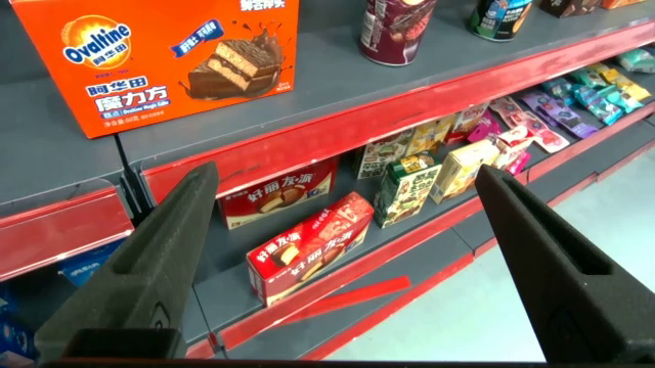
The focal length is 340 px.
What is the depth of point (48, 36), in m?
0.192
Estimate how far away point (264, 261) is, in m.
0.528
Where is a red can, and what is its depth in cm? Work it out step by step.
Pixel: (396, 18)
Edge pixels: (364, 24), (422, 34)
Size in pixels = √((422 - 364)² + (34 - 24)²) = 59 px
Actual size ≈ 6.1 cm
Distance = focal length × actual size / size in pixels = 340 × 6.1 / 59 = 35.2 cm
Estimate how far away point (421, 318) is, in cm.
120.7
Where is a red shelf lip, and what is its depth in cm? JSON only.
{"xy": [51, 233], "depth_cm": 22.1}
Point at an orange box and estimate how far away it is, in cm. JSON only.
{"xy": [154, 61], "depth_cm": 23.2}
